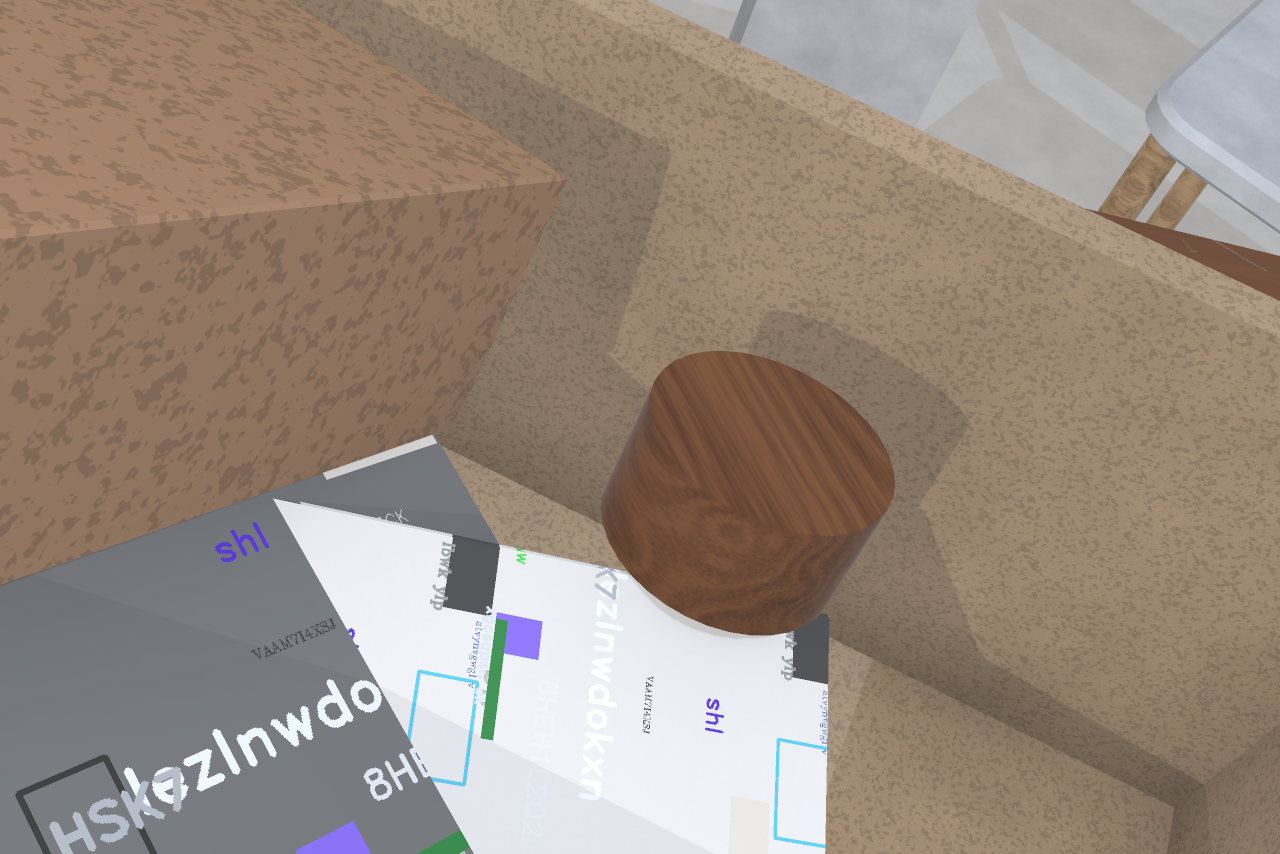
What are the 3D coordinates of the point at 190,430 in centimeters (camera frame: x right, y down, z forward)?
(-6.9, 0.1, 24.0)

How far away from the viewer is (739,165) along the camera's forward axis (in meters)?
0.352

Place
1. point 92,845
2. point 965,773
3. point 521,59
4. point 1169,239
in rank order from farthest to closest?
point 1169,239, point 965,773, point 521,59, point 92,845

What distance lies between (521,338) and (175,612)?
16.6cm

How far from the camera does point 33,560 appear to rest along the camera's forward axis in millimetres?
225

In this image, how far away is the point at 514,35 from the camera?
0.350m

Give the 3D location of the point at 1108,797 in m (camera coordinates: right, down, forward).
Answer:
(0.136, 0.107, 0.450)

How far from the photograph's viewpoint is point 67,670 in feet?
0.842

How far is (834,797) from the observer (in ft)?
1.402

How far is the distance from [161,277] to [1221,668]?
0.303 m

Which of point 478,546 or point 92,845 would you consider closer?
point 92,845

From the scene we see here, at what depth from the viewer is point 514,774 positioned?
28.6 cm

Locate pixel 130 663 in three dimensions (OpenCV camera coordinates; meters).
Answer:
(-0.086, 0.040, 0.263)

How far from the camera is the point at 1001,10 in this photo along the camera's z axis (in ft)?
6.563

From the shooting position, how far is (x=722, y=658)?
0.311 meters

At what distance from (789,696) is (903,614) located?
135mm

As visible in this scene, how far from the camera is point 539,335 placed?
41.6cm

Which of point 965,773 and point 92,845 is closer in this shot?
point 92,845

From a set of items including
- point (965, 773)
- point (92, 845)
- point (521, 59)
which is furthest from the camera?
point (965, 773)

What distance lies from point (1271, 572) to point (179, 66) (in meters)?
0.275

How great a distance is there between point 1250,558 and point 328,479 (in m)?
0.222

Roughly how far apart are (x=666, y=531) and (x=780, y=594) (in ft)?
0.084
